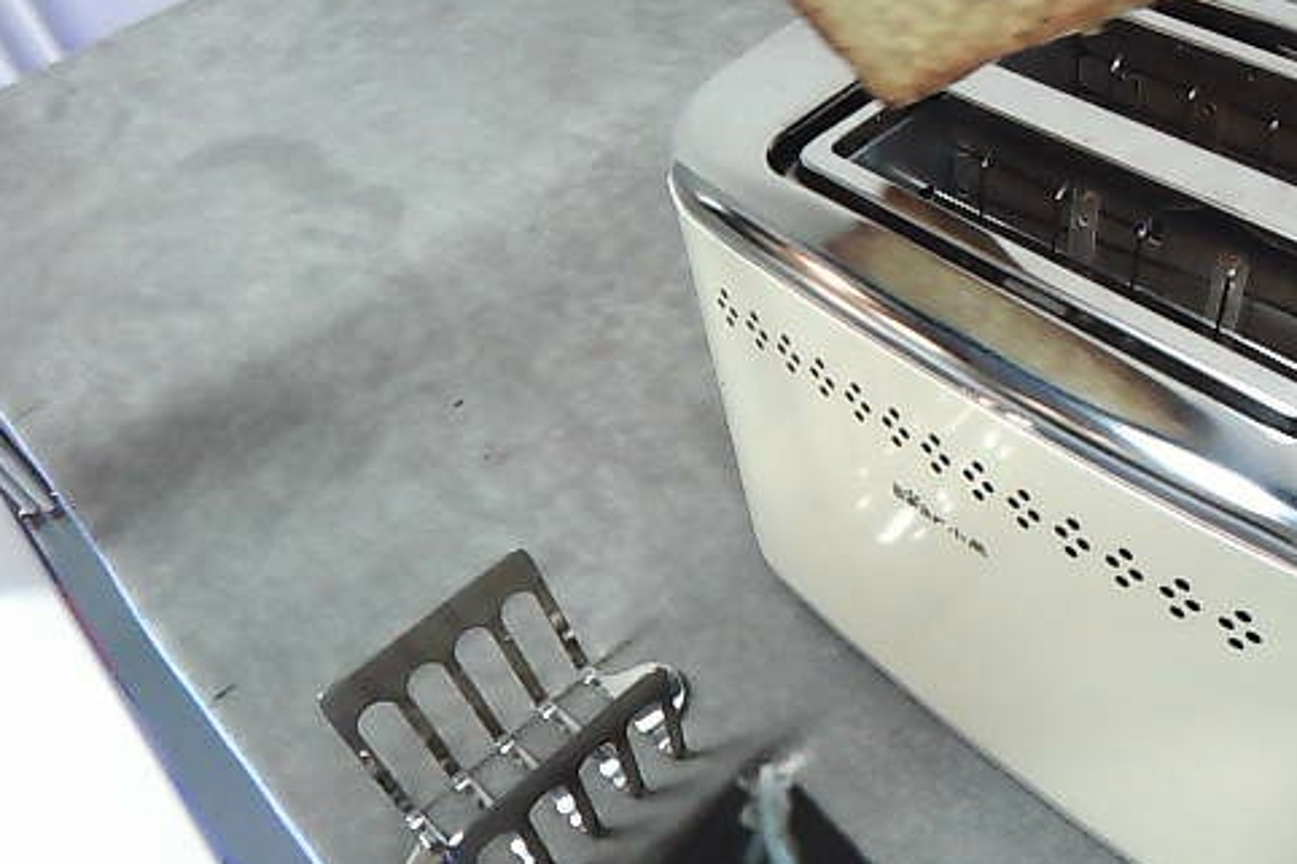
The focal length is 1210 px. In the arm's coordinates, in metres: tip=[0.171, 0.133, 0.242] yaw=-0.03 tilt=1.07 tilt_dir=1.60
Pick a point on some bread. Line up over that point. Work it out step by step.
Bread: at (916, 4)
Spot straight below the gripper: below the picture
Gap right in the picture: about 0.024 m
Gap up in the picture: about 0.161 m
Picture right, in the arm's axes = (cos(yaw), sin(yaw)) = (cos(-0.03), sin(-0.03)) = (1.000, -0.030)
Picture up, in the arm's axes = (-sin(yaw), cos(yaw)) = (0.030, 1.000)
Move = gap right * picture right + gap up * picture up = 0.024 * (1.000, -0.030) + 0.161 * (0.030, 1.000) = (0.029, 0.160) m
New position = tip + move = (0.171, 0.133) + (0.029, 0.160) = (0.200, 0.293) m
Length of the move = sqrt(0.029^2 + 0.160^2) = 0.163 m
Already lined up (within 0.02 m)? 0.163 >= 0.02, so no
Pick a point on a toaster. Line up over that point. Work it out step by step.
Toaster: at (1174, 372)
Spot straight below the gripper: below the picture
Gap right in the picture: about 0.072 m
Gap up in the picture: about 0.120 m
Picture right, in the arm's axes = (cos(yaw), sin(yaw)) = (cos(-0.03), sin(-0.03)) = (1.000, -0.030)
Picture up, in the arm's axes = (-sin(yaw), cos(yaw)) = (0.030, 1.000)
Move = gap right * picture right + gap up * picture up = 0.072 * (1.000, -0.030) + 0.120 * (0.030, 1.000) = (0.076, 0.118) m
New position = tip + move = (0.171, 0.133) + (0.076, 0.118) = (0.247, 0.251) m
Length of the move = sqrt(0.076^2 + 0.118^2) = 0.140 m
Already lined up (within 0.02 m)? 0.140 >= 0.02, so no
